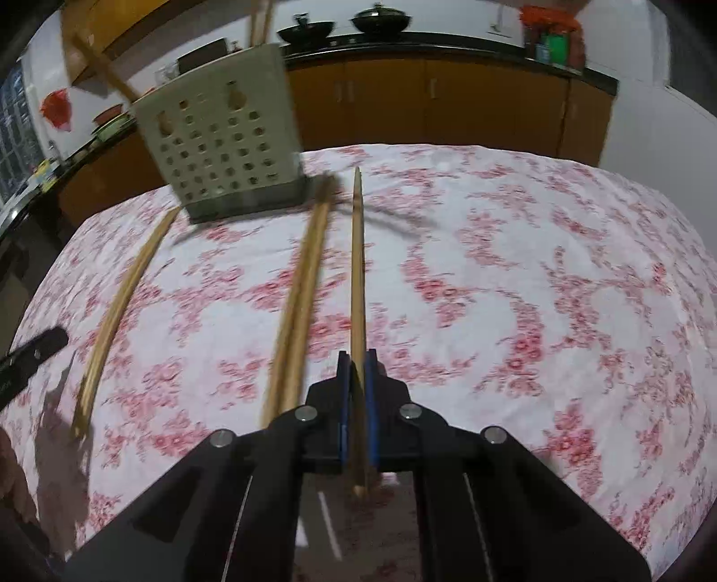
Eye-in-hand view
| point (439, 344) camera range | 13.6 centimeters |
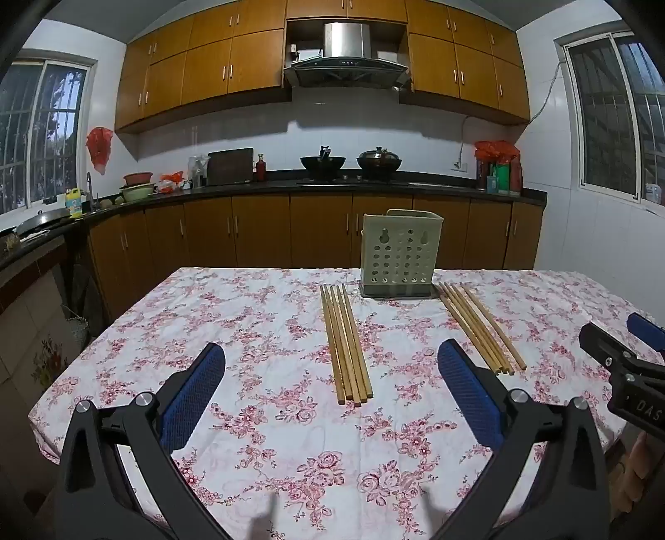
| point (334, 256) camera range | 165.0 centimeters |
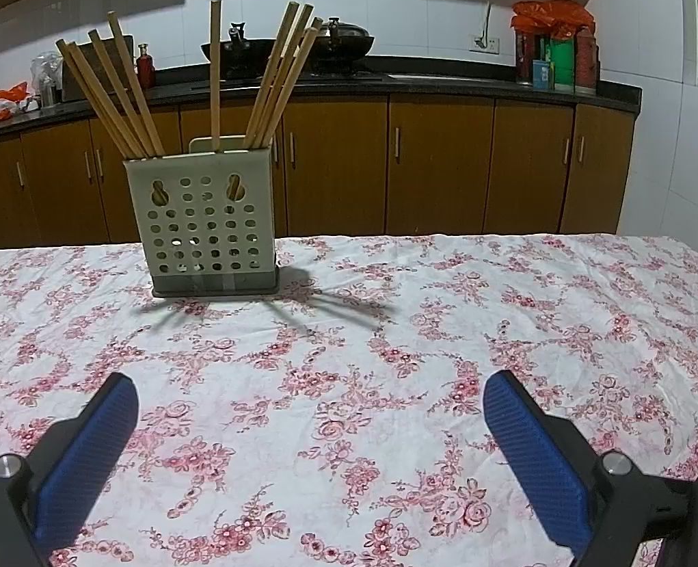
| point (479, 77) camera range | 190.1 centimeters |
